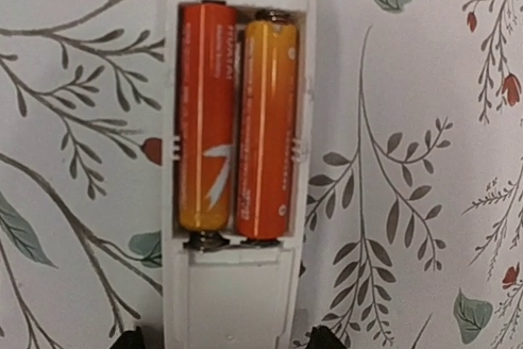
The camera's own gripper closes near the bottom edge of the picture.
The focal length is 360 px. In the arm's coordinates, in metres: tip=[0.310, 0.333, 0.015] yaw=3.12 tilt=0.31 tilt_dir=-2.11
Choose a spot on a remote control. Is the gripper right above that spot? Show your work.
Remote control: at (235, 332)
Going straight down, the gripper lands at: (225, 347)
Gap right in the picture ≈ 0.001 m
Gap up in the picture ≈ 0.015 m
Picture right, in the arm's axes = (cos(yaw), sin(yaw)) = (cos(3.12), sin(3.12)) = (-1.000, 0.022)
Picture up, in the arm's axes = (-sin(yaw), cos(yaw)) = (-0.022, -1.000)
Move = gap right × picture right + gap up × picture up = 0.001 × (-1.000, 0.022) + 0.015 × (-0.022, -1.000) = (-0.001, -0.015) m
Goal = tip + move = (0.310, 0.333) + (-0.001, -0.015) = (0.309, 0.318) m
Length of the move = √((-0.001)² + (-0.015)²) = 0.015 m
Lined up (within 0.02 m)? 0.015 < 0.02, so yes
